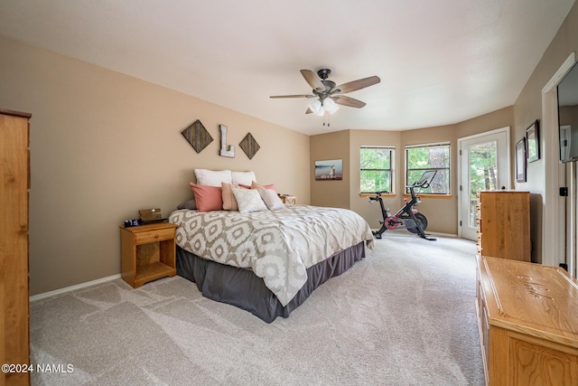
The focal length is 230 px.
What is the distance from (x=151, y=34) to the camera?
6.72 ft

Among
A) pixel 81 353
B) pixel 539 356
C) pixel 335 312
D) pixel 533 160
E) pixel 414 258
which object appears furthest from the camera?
pixel 414 258

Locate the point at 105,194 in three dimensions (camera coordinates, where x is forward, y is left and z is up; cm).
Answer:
(265, 215, -2)

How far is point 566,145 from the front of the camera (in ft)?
5.15

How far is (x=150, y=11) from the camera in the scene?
5.80 ft

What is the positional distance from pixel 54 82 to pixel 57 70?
139 mm

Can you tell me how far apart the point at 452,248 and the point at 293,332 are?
12.2ft

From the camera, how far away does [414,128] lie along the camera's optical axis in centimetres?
539

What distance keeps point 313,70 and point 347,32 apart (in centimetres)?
67

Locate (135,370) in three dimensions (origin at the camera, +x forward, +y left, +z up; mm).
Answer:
(1366, 921, -1065)

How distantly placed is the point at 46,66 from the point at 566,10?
462 cm

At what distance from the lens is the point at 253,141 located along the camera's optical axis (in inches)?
175

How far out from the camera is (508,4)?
1.70 m

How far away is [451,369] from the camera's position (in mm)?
1372

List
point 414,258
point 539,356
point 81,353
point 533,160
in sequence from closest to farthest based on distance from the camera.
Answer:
point 539,356 < point 81,353 < point 533,160 < point 414,258

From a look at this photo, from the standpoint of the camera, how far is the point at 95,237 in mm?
2590

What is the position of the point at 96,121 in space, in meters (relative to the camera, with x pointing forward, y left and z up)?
(2.58, 2.19, 0.81)

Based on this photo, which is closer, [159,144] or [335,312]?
[335,312]

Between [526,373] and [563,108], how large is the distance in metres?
1.74

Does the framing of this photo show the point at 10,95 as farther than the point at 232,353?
Yes

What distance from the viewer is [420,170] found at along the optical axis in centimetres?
542

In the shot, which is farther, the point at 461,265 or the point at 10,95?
the point at 461,265

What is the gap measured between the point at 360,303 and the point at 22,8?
12.2 ft
